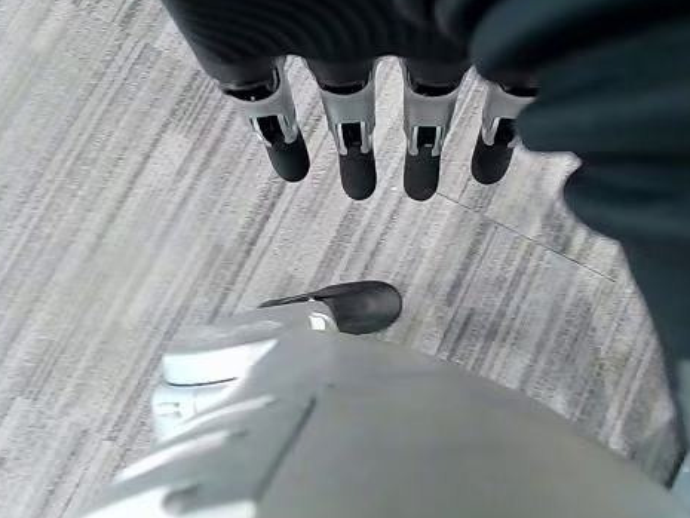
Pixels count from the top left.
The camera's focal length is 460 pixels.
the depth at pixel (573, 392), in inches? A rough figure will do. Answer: 20 inches or so.
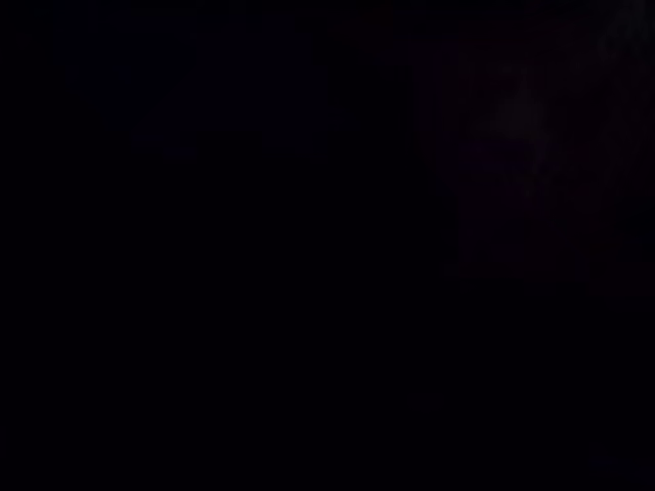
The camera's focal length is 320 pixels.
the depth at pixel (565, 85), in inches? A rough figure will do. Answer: 4 inches or so.
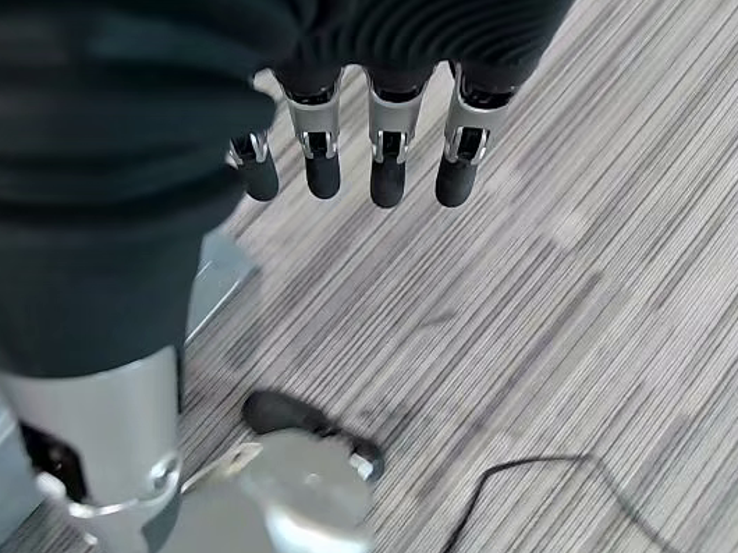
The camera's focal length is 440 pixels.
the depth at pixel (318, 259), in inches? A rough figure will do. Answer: 23 inches or so.
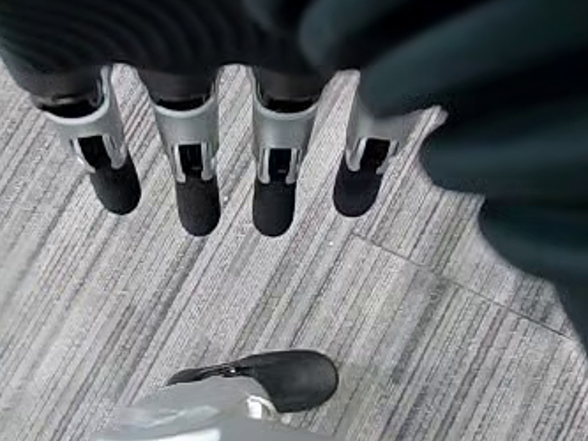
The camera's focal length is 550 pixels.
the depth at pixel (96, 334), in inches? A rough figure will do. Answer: 22 inches or so.
